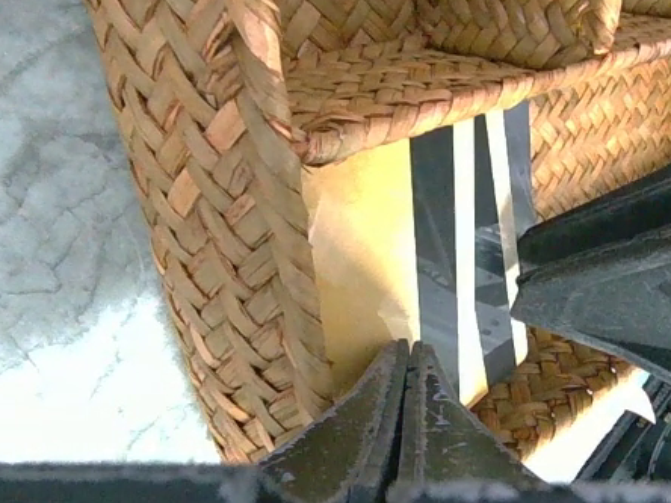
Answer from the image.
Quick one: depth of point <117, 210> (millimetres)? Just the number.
149
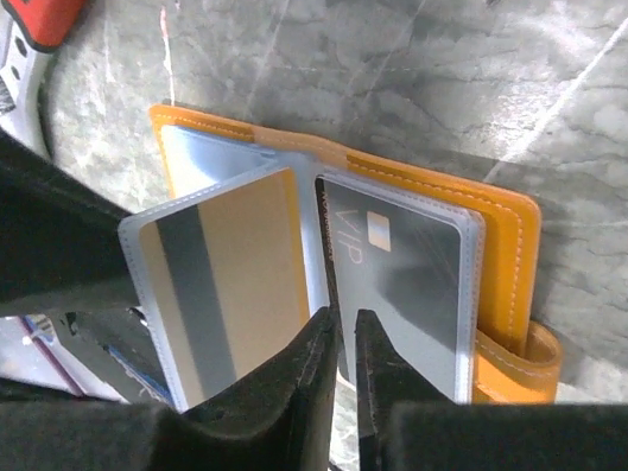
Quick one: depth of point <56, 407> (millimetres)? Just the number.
35
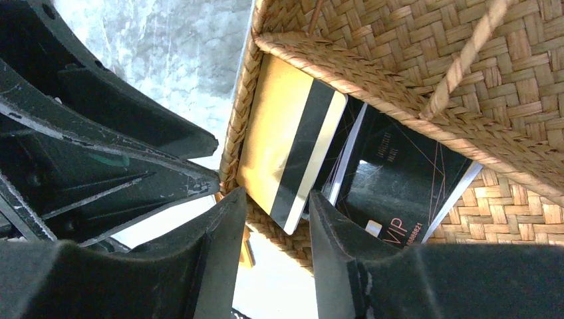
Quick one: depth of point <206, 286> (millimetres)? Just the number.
79
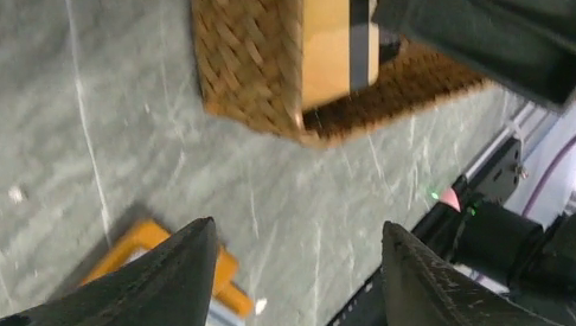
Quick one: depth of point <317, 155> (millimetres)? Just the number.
292
